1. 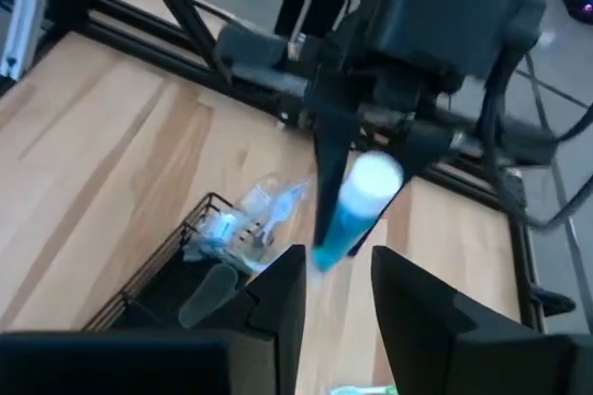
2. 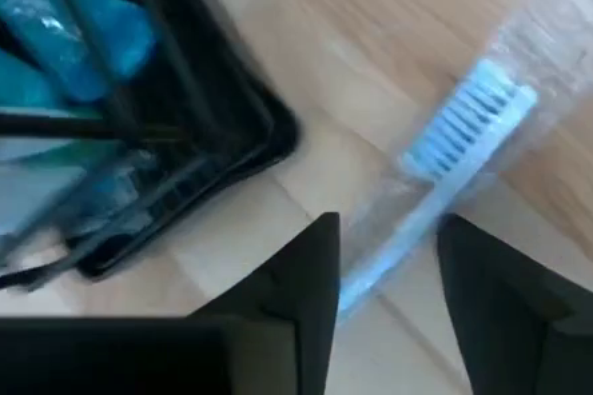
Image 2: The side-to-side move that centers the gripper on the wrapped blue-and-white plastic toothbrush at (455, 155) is 1.6 centimeters right.
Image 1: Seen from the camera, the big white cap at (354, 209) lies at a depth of 16.7 centimeters.
